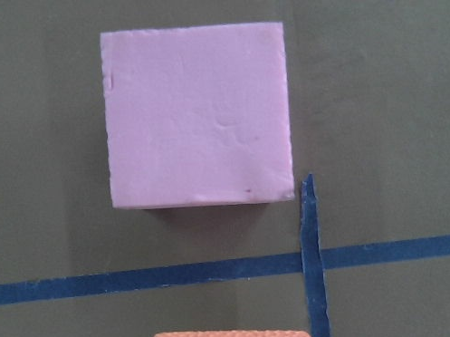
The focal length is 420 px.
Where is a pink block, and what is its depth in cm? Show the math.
Location: (197, 104)
Opposite edges: (106, 122), (288, 110)
Size in pixels = √((288 − 106)² + (122 − 110)²) = 182 px
Physical size ≈ 6.1 cm
Distance = focal length × physical size ÷ size in pixels = 420 × 6.1 ÷ 182 = 14.1 cm
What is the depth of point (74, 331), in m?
0.201
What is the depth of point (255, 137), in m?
0.142
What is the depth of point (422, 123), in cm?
20.1
